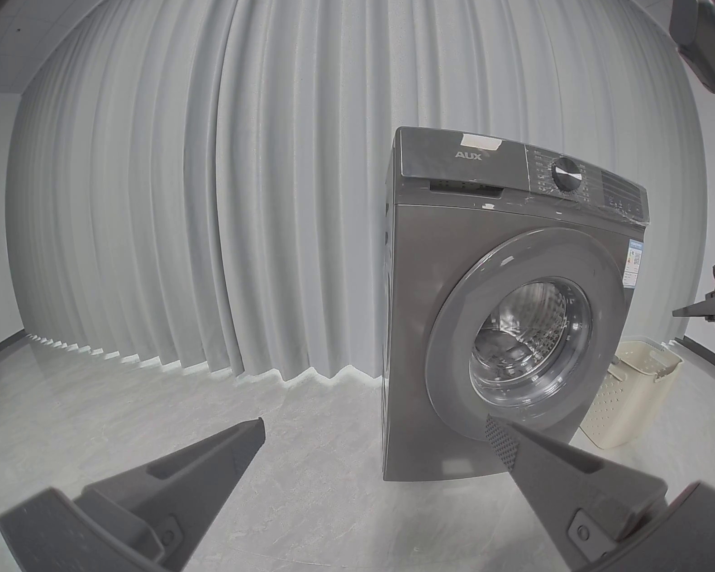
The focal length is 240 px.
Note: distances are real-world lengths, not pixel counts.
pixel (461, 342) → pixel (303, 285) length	0.703 meters
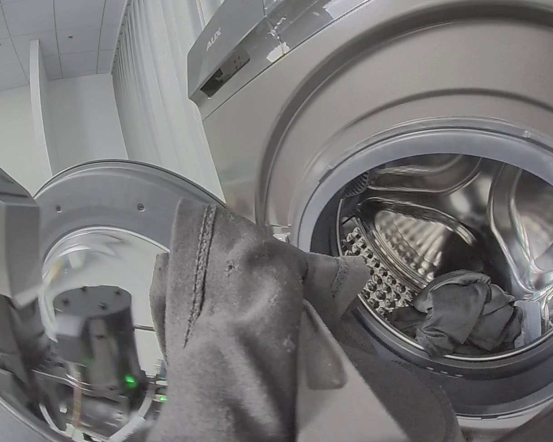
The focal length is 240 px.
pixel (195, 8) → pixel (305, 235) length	1.467 meters
